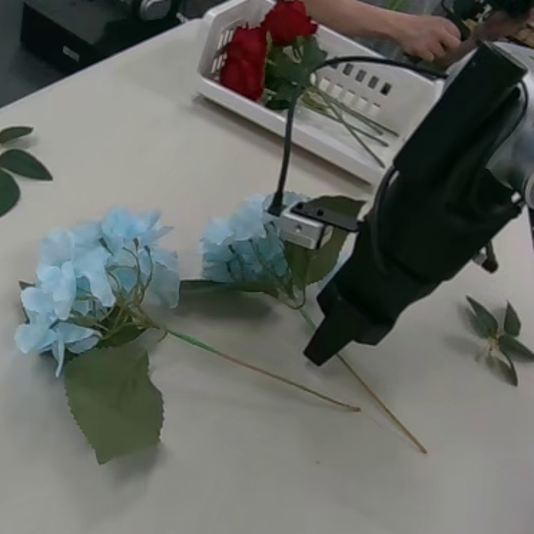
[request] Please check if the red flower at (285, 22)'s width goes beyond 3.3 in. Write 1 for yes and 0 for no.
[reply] 0
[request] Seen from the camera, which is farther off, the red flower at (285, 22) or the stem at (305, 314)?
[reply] The red flower
